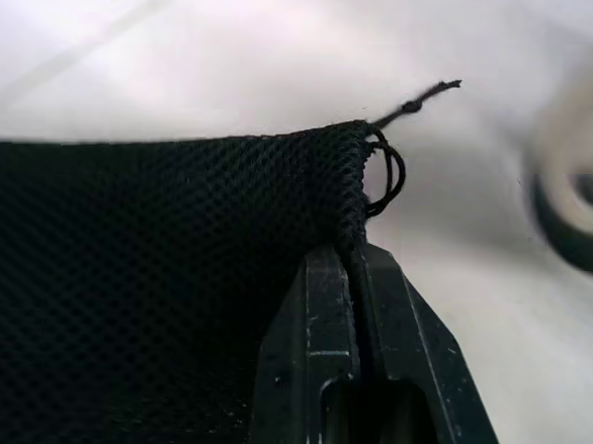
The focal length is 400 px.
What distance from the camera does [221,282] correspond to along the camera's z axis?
0.350ft

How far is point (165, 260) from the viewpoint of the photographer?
4.33 inches

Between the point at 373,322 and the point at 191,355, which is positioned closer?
the point at 373,322

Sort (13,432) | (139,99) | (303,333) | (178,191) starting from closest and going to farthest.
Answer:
(303,333) < (13,432) < (178,191) < (139,99)

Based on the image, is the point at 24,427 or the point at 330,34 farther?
the point at 330,34

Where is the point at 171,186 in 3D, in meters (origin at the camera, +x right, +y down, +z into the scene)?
(-0.037, -0.010, 0.119)

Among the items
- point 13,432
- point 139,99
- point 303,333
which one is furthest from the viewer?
point 139,99

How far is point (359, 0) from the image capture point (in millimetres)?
200

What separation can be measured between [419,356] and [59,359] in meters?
0.089

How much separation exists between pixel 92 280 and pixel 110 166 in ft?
0.120

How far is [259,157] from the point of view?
0.388 feet

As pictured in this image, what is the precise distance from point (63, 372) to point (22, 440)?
0.015 metres

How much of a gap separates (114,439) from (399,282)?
7.3 centimetres

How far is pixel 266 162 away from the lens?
0.117m

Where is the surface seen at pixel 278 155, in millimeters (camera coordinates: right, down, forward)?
(-5, -20, 117)

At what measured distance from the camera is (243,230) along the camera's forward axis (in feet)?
0.364

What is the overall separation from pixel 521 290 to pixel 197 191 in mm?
124

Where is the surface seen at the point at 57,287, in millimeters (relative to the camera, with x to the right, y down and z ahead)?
(-65, 18, 109)

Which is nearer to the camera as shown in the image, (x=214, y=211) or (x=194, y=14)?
(x=214, y=211)

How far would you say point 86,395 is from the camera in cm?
9.5

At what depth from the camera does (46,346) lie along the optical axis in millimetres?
101

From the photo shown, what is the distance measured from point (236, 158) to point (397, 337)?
77 millimetres

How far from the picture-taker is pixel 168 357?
99mm
